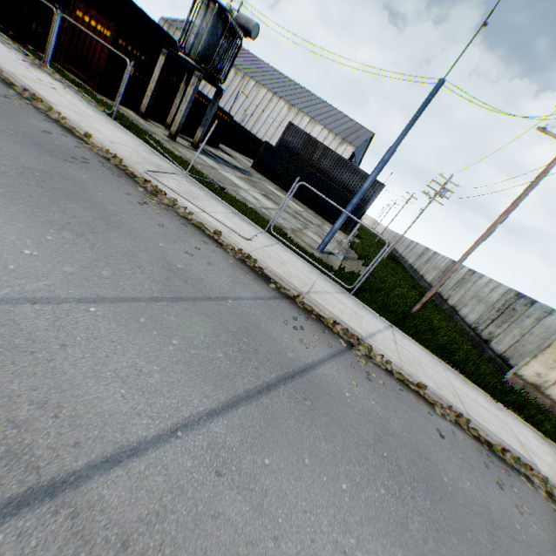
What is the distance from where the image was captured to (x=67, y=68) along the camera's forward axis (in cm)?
1395

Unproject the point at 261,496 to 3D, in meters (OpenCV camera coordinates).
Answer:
(-0.15, 2.06, 2.63)

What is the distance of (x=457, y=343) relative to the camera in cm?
1193

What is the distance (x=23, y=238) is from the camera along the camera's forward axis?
11.7 feet

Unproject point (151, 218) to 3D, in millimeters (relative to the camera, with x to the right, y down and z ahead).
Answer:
(-2817, -1324, 6191)

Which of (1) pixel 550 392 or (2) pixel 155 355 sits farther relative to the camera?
(1) pixel 550 392

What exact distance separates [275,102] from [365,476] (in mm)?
61192

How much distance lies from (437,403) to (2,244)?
8.57 metres

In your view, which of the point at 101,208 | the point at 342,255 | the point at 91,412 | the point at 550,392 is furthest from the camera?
the point at 342,255

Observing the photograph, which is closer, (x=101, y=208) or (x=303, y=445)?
(x=303, y=445)

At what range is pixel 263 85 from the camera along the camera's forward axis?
5338cm

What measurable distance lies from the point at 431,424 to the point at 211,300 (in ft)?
16.8

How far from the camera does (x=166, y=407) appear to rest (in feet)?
9.23

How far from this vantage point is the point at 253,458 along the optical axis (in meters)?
2.89

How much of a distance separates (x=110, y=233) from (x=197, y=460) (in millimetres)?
3918

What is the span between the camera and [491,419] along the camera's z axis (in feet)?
24.2

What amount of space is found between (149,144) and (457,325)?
18357 mm

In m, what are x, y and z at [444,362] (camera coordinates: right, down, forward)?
(6.05, 3.07, 10.16)

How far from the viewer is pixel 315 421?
12.7 feet

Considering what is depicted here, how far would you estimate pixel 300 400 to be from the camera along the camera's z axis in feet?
13.3

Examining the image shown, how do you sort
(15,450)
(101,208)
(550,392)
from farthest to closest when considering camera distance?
(550,392) > (101,208) > (15,450)

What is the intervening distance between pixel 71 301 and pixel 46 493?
1.96 m

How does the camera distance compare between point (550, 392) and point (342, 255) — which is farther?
point (342, 255)
